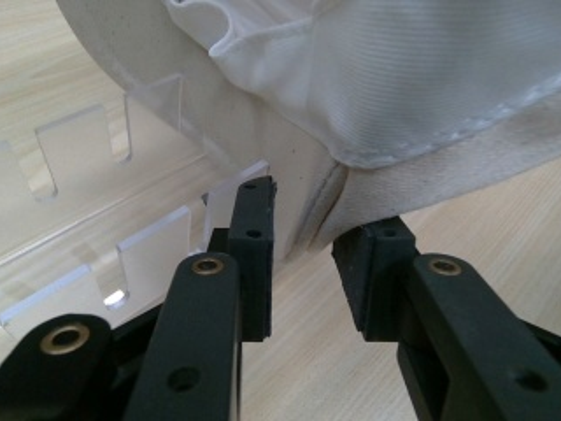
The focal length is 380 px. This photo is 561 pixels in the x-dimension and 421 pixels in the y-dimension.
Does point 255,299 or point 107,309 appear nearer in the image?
point 255,299

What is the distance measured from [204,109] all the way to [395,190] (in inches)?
5.01

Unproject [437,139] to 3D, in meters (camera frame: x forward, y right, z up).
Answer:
(0.087, 0.036, 0.016)

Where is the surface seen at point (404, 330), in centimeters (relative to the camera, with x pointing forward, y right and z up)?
(8.2, 2.7, -2.6)

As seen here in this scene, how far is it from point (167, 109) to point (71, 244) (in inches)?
3.35

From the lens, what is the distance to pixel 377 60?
0.269 ft

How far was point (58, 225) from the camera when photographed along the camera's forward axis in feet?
0.629

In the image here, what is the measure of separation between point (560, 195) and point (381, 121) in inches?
10.57

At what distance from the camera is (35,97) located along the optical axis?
0.243 metres

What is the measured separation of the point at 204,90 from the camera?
0.575 ft

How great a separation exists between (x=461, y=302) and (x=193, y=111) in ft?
0.527

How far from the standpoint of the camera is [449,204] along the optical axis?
0.253 metres

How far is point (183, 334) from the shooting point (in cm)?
5.8

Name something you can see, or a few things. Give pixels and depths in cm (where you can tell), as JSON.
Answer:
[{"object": "cloth", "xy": [433, 79], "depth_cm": 7.9}, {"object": "clear slotted acrylic stand", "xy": [65, 165]}]

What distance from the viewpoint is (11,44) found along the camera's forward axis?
263 mm

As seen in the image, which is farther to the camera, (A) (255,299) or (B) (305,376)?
(B) (305,376)

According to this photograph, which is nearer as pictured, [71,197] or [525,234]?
[71,197]

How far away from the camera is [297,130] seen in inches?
4.90
